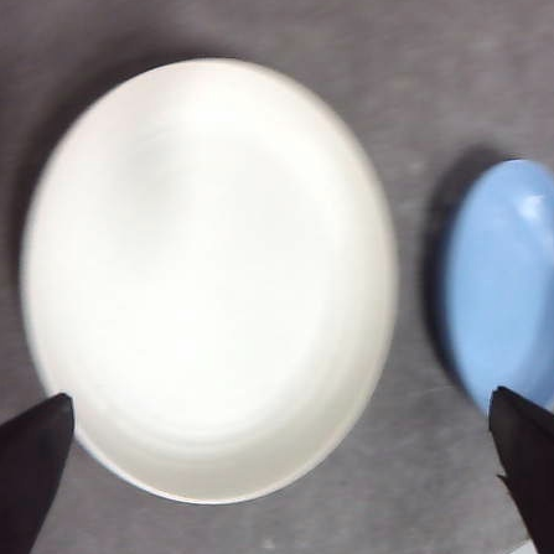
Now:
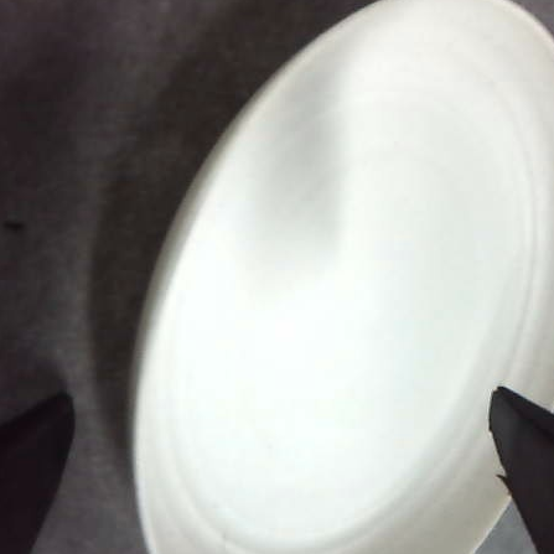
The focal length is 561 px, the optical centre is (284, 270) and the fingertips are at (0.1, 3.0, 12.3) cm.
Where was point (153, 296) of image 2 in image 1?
[28, 217]
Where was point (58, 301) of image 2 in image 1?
out of view
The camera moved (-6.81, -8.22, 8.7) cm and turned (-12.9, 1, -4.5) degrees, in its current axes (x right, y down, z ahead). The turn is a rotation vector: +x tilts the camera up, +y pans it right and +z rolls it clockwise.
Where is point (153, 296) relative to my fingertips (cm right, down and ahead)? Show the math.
Same point in image 1: (28, 217)
Lens distortion: small
Corrected for the turn = (28, 217) rotated by (12.9, -1, 4.5) degrees = (12, 61)
Shift in y = 61 − 296 = -235 px
Pixels from centre = 61 − 270 = -209 px
Depth = (focal length × move down − pixels from centre × move ahead) ÷ shift = (561 × (-8.22) − (-209) × 8.7) ÷ (-235) = (-4611.42 − (-1818.3)) ÷ (-235) = -2793.12 ÷ (-235) = 11.9 cm
Right of the camera = (x − centre x) × depth ÷ focal length = (153 − 284) × 11.9 ÷ 561 = -2.8 cm
Down from the camera = (y − centre y) × depth ÷ focal length = (296 − 270) × 11.9 ÷ 561 = 0.6 cm
Offset = (right, down, depth) − fingertips = (-2.8, 0.6, 11.9) − (0.1, 3.0, 12.3) = (-2.9, -2.4, -0.4) cm
Between the fingers? no
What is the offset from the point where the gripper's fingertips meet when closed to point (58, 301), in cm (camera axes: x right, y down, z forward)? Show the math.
Same point in image 1: out of view, so can't triangulate
Depth by eye ≈ 12.6 cm
Right of the camera = (x − centre x) × depth ÷ focal length = (58 − 284) × 12.6 ÷ 561 = -5.1 cm
Down from the camera = (y − centre y) × depth ÷ focal length = (301 − 270) × 12.6 ÷ 561 = 0.7 cm
Offset = (right, down, depth) − fingertips = (-5.1, 0.7, 12.6) − (0.1, 3.0, 12.3) = (-5.2, -2.3, 0.3) cm
Between the fingers? no
